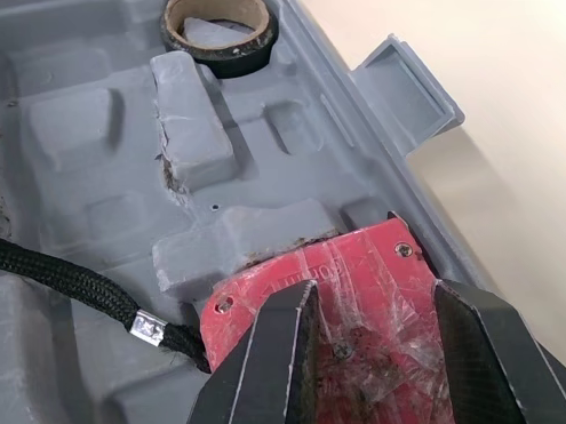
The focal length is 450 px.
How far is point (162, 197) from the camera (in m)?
0.134
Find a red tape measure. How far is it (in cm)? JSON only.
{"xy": [363, 338], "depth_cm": 9.9}
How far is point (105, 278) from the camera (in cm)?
11.3
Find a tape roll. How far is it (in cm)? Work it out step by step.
Pixel: (230, 47)
Edges: (162, 37), (277, 37)
Apparent span = 277 - 162 = 115 px
True span ~ 4.0 cm
Depth = focal length * true span / apparent span = 450 * 4.0 / 115 = 15.7 cm
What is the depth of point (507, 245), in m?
0.132
